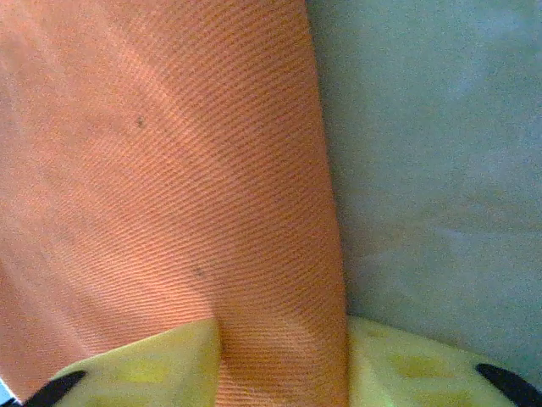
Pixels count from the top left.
How far does the camera sit from the trousers at (169, 186), in mm? Answer: 90 millimeters
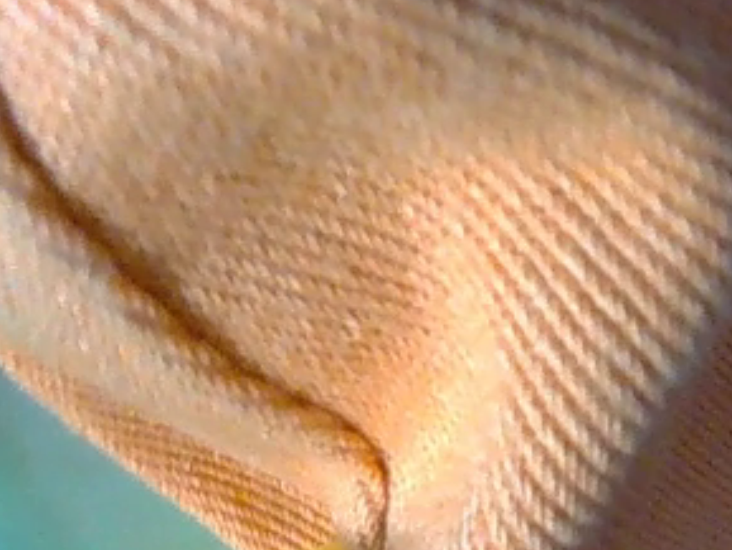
How far does the camera sit from the trousers at (490, 181), in mm? Answer: 65 millimeters
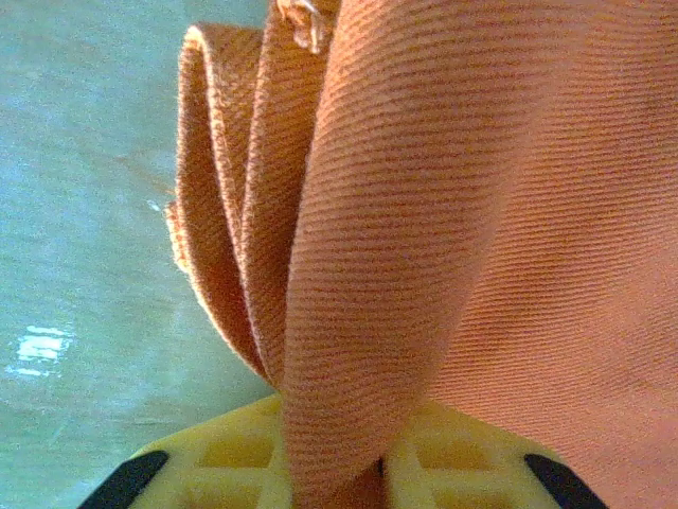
How far does the camera sit from the trousers at (360, 265), in mm? Answer: 58 millimeters
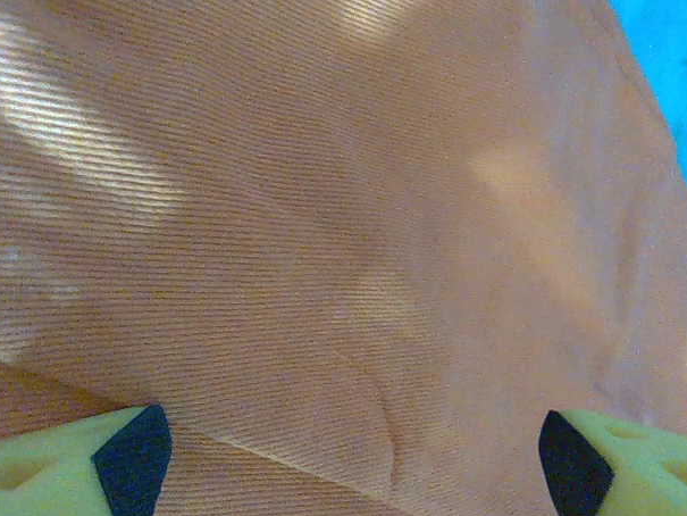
How far does the camera sit from the spot at (234, 298), in mm? Answer: 115 millimeters
